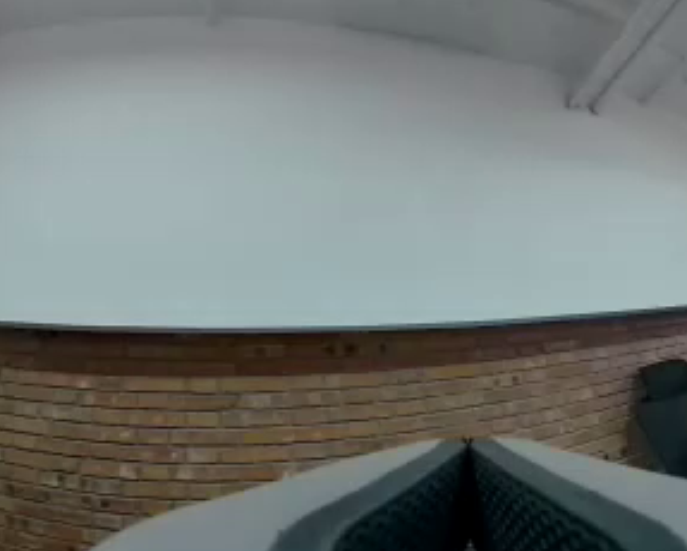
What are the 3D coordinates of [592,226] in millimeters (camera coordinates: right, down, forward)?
(1130, -228, 1389)

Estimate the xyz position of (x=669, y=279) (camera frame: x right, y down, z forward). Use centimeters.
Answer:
(156.6, 3.5, 130.0)

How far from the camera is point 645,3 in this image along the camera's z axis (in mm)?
1072

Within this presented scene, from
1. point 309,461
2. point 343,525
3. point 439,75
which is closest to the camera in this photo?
point 343,525

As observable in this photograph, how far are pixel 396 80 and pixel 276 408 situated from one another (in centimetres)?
151.8

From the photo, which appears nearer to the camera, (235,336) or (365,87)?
(235,336)

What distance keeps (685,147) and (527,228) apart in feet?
5.914

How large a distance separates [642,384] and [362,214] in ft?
4.763

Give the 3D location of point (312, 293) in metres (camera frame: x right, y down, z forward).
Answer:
(-0.102, 0.058, 1.220)

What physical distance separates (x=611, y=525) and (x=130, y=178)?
5.282ft

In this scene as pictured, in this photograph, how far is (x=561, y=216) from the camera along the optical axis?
4.579 feet

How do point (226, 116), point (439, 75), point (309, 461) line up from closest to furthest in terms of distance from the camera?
point (309, 461)
point (226, 116)
point (439, 75)

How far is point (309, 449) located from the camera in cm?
116.0

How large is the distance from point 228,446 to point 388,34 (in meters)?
2.055

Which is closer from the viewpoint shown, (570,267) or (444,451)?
(444,451)

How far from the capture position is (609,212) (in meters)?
1.430

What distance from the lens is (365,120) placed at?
1517 mm

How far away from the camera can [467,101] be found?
1624 millimetres

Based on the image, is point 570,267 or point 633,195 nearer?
point 570,267

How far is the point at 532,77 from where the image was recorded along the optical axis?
5.812ft

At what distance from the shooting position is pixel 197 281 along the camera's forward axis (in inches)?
47.90

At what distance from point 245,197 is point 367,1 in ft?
4.064

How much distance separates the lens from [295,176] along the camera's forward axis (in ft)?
4.537
